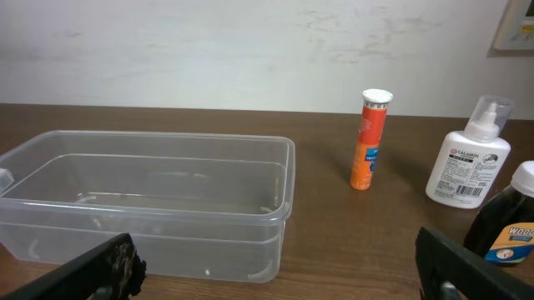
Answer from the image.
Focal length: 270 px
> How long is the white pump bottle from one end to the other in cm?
13.8 centimetres
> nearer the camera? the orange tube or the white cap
the white cap
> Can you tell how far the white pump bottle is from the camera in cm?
30.8 centimetres
